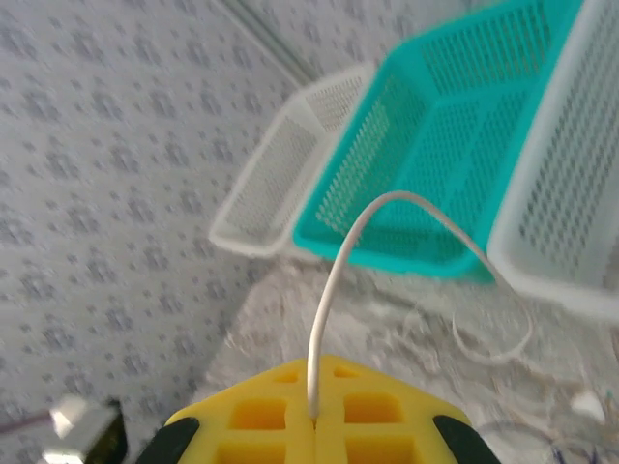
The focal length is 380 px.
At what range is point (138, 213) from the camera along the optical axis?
24.93 inches

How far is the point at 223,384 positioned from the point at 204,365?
0.135 meters

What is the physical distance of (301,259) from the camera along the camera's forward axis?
629 mm

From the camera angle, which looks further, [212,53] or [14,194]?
[212,53]

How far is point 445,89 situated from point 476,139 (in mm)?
119

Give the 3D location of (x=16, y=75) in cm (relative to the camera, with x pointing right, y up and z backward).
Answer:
(-41.2, 22.0, -52.5)

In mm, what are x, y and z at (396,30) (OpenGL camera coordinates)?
(136, 324, -601)

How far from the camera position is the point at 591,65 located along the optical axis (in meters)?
0.333

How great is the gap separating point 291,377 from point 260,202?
26.58 inches

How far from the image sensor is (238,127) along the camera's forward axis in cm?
73.0

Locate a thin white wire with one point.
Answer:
(330, 289)

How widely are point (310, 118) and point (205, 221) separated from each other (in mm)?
300

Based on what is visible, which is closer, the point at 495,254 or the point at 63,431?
the point at 63,431

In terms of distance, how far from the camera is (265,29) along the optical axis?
2.359ft

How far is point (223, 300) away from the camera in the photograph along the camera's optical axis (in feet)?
2.420

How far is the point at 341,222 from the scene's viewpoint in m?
0.520

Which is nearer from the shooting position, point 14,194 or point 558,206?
point 558,206

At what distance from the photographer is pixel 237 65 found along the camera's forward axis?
71.9 cm
